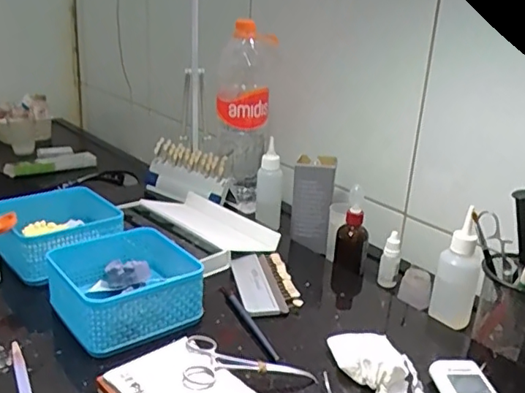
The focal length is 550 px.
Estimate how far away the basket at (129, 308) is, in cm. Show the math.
Endpoints: (51, 307), (203, 265)
Actual span ≈ 17.1 cm
Span in the image = √((203 - 51)² + (307 - 265)²) = 158 px
Distance from the camera = focal length · actual span / span in the image = 550 · 17.1 / 158 = 59.5 cm
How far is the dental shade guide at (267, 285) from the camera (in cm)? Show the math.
Endpoints: (254, 253), (277, 315)
Actual span ≈ 8.1 cm
Span in the image = √((277 - 254)² + (315 - 253)²) = 66 px
Distance from the camera = focal length · actual span / span in the image = 550 · 8.1 / 66 = 67.5 cm
